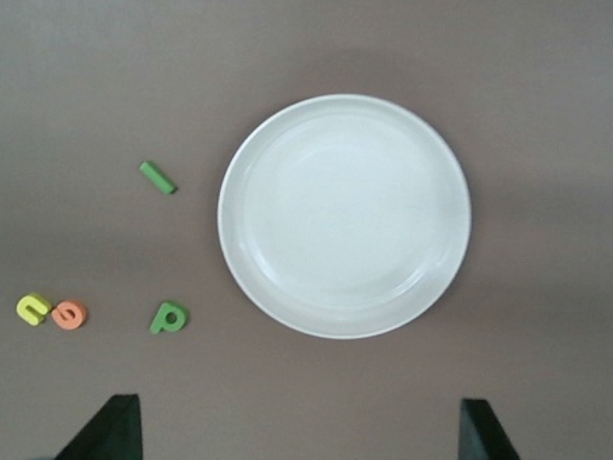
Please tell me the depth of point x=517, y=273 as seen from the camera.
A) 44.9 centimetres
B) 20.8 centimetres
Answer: A) 44.9 centimetres
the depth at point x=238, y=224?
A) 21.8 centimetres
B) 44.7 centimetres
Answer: B) 44.7 centimetres
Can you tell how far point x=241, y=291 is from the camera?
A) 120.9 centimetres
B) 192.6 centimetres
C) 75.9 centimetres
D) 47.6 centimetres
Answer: D) 47.6 centimetres
